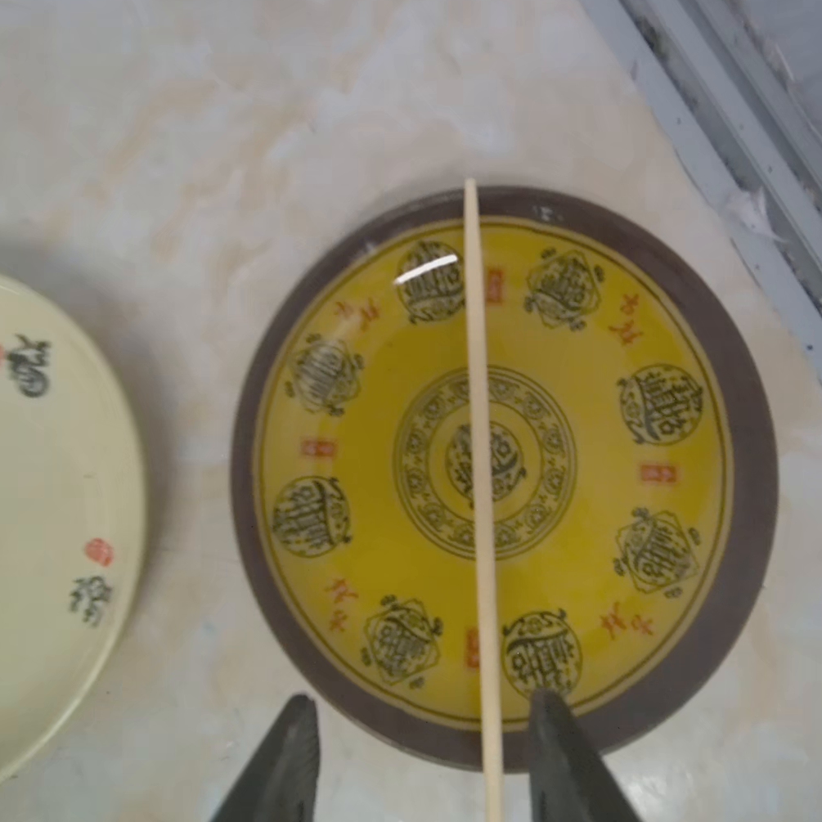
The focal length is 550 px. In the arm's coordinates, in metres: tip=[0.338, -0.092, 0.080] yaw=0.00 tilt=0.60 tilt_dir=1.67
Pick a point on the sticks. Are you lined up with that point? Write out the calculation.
Sticks: pixel (475, 423)
Going straight down, the gripper lands at: (444, 614)
Error right in the image ~ 0.009 m
Error up in the image ~ 0.050 m
Image right, in the arm's axes = (cos(yaw), sin(yaw)) = (cos(0.00), sin(0.00)) = (1.000, 0.000)
Image up, in the arm's axes = (-sin(yaw), cos(yaw)) = (0.000, 1.000)
Move = error right * image right + error up * image up = 0.009 * (1.000, 0.000) + 0.050 * (0.000, 1.000) = (0.009, 0.050) m
Goal = tip + move = (0.338, -0.092) + (0.009, 0.050) = (0.347, -0.042) m
Distance to move = sqrt(0.009**2 + 0.050**2) = 0.051 m
Lined up (within 0.02 m)? 0.051 >= 0.02, so no
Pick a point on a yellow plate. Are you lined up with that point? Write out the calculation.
Yellow plate: pixel (653, 464)
Going straight down, the gripper lands at: (444, 614)
Error right in the image ~ 0.059 m
Error up in the image ~ 0.040 m
Image right, in the arm's axes = (cos(yaw), sin(yaw)) = (cos(0.00), sin(0.00)) = (1.000, 0.000)
Image up, in the arm's axes = (-sin(yaw), cos(yaw)) = (0.000, 1.000)
Move = error right * image right + error up * image up = 0.059 * (1.000, 0.000) + 0.040 * (0.000, 1.000) = (0.059, 0.040) m
Goal = tip + move = (0.338, -0.092) + (0.059, 0.040) = (0.397, -0.052) m
Distance to move = sqrt(0.059**2 + 0.040**2) = 0.071 m
Lined up (within 0.02 m)? 0.071 >= 0.02, so no
